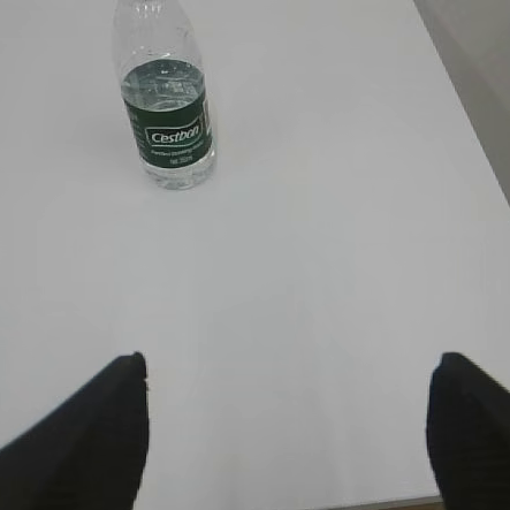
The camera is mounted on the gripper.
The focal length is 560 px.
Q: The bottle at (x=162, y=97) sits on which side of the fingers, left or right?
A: left
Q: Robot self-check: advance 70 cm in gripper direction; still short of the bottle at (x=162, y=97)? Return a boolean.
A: false
